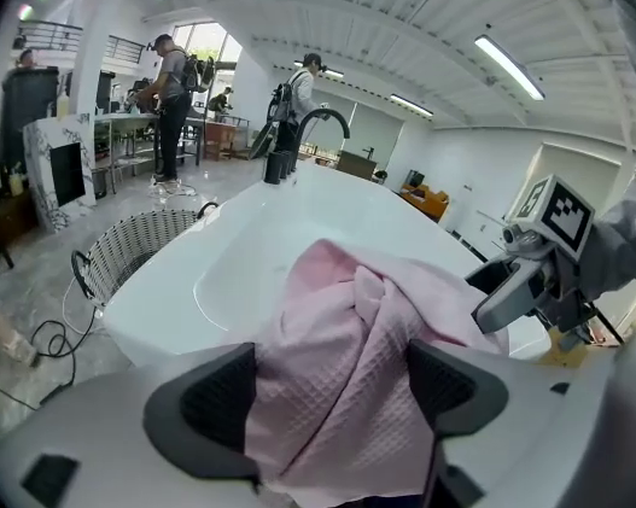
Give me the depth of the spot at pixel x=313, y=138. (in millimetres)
5285 millimetres

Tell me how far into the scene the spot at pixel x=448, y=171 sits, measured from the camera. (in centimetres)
400.2 centimetres

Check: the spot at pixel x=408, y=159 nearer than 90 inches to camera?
Nope

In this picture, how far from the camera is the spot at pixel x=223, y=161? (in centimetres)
341.3 centimetres

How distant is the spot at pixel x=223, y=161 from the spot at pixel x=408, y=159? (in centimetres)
545.6 centimetres

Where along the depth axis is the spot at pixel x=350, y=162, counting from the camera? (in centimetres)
210.3 centimetres

